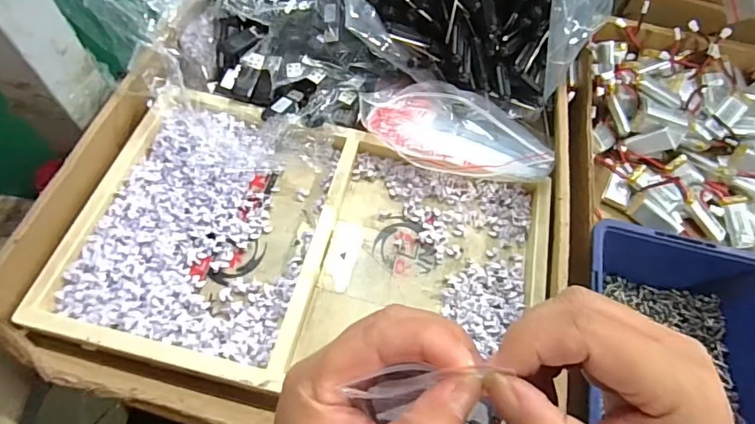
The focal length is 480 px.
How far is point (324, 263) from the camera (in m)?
0.329
